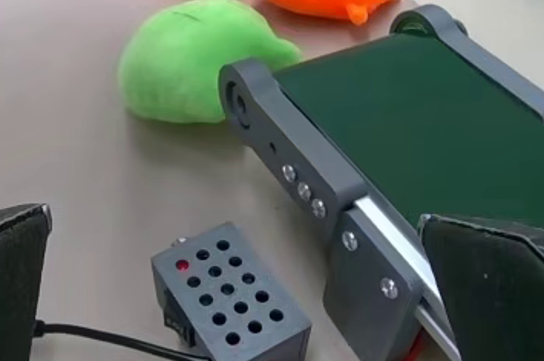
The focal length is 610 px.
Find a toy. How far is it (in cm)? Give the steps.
Location: (175, 57)
Edges: (130, 111), (256, 14)
Apparent size = sqrt((256 - 130)**2 + (111 - 14)**2) = 159 px
Actual size ~ 8.9 cm
Depth = focal length * actual size / apparent size = 610 * 8.9 / 159 = 34.1 cm
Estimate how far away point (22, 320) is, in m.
0.088
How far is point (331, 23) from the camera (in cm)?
40.7
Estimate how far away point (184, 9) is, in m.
0.348
